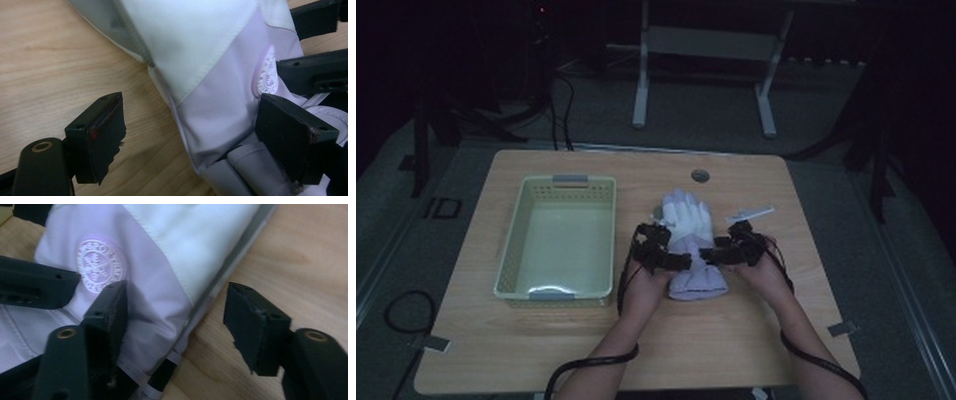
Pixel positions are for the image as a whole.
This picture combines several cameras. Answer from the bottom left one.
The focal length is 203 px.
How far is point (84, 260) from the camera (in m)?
0.102
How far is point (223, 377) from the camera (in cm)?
11.2
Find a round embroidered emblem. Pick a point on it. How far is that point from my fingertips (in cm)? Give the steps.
Where the fingertips would meet: at (172, 300), depth ~ 11.2 cm
Round embroidered emblem: at (99, 264), depth ~ 10.3 cm
Forward = object depth - fingertip depth = 10.3 - 11.2 = -0.9 cm
Right of the fingertips ~ -3.8 cm
Down from the fingertips ~ -1.9 cm
Total distance = sqrt(forward**2 + right**2 + down**2) = sqrt((-0.9)**2 + (-3.8)**2 + (-1.9)**2) = 4.3 cm
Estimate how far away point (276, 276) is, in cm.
12.9
